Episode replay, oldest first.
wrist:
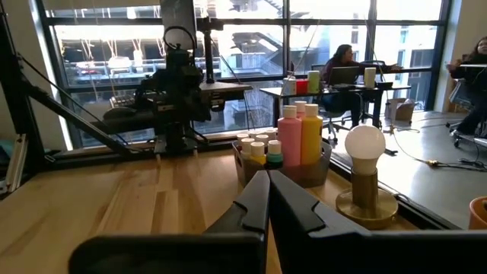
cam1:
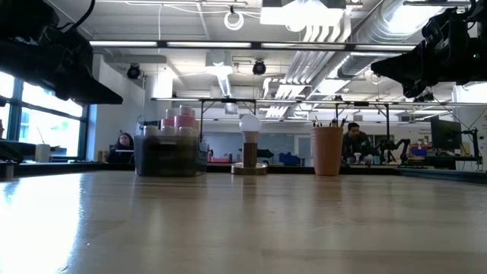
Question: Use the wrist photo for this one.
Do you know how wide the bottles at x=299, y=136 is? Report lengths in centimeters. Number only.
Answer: 4.7

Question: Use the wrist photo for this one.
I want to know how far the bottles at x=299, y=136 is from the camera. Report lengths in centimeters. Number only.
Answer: 50.8

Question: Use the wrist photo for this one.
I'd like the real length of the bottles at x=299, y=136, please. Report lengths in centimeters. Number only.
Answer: 12.6

